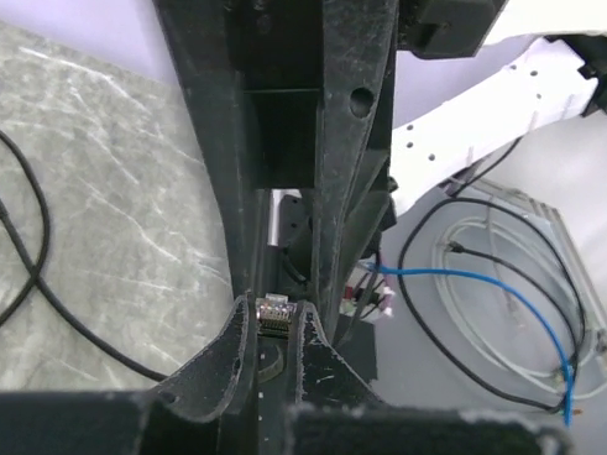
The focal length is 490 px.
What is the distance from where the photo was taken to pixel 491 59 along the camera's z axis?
678mm

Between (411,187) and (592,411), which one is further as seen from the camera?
(592,411)

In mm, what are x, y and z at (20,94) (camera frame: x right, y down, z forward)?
(-299, -140, 514)

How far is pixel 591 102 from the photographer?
0.415m

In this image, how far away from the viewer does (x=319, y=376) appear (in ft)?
0.282

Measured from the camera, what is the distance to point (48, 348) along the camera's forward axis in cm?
35.8

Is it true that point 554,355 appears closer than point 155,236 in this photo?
No

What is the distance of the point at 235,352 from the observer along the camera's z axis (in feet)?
0.321

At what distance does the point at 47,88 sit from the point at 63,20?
0.464ft

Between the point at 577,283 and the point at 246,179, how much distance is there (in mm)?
755

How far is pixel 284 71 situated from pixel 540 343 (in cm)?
59.4

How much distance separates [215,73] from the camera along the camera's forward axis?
0.150m

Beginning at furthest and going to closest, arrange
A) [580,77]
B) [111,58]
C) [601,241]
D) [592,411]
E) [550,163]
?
[601,241]
[550,163]
[111,58]
[592,411]
[580,77]

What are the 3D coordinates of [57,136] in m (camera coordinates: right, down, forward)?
(-0.252, -0.093, 0.498)

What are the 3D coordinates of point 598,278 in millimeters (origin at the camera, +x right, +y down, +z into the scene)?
(692, 120, 1121)

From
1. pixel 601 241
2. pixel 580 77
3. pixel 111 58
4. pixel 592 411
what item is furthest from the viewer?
pixel 601 241

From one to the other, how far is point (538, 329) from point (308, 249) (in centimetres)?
36.4

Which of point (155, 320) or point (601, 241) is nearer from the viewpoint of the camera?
point (155, 320)

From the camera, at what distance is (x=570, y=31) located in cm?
33.4

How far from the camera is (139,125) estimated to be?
22.17 inches

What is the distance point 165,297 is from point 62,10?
421mm

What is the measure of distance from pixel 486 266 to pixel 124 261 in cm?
48.1

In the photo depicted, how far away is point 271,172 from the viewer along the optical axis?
196 mm
